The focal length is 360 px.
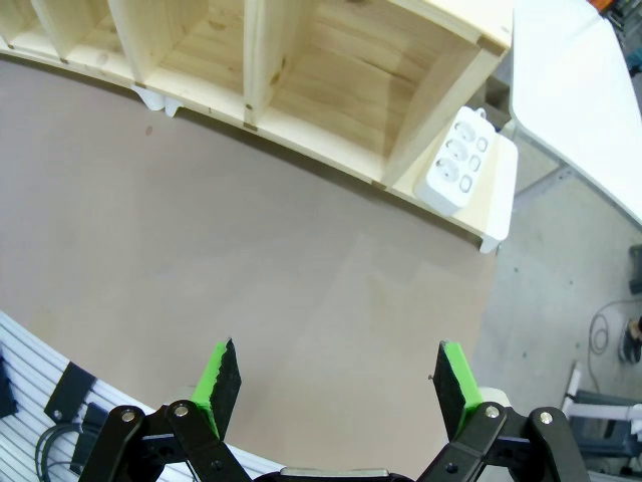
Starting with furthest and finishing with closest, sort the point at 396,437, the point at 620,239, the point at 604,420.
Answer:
the point at 620,239, the point at 604,420, the point at 396,437

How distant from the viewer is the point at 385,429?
46.0 centimetres

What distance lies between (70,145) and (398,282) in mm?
565

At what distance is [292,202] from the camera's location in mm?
518

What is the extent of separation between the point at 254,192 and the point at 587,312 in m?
2.013

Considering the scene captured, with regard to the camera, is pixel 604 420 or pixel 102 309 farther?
pixel 604 420

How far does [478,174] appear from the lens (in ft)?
1.583

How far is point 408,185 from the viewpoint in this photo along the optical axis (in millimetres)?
495

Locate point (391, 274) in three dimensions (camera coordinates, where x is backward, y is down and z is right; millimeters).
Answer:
(-518, 37, 101)

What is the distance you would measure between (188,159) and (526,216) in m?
1.755

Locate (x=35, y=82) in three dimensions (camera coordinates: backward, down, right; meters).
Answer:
(-0.486, -0.319, -0.550)

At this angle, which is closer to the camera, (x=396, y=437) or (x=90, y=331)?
(x=90, y=331)

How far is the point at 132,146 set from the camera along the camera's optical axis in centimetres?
49.4

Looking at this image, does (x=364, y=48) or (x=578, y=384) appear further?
(x=578, y=384)

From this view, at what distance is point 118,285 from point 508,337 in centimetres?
160.4

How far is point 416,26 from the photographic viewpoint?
0.410 m

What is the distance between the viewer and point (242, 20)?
0.495 metres

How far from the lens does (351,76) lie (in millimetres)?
509

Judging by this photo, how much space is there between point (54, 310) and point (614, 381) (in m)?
2.548

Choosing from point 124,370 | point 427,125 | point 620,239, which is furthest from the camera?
point 620,239

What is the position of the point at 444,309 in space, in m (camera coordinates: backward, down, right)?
(-0.520, 0.091, 0.185)

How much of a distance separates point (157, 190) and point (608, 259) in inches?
96.19

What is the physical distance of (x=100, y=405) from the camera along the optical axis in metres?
0.502
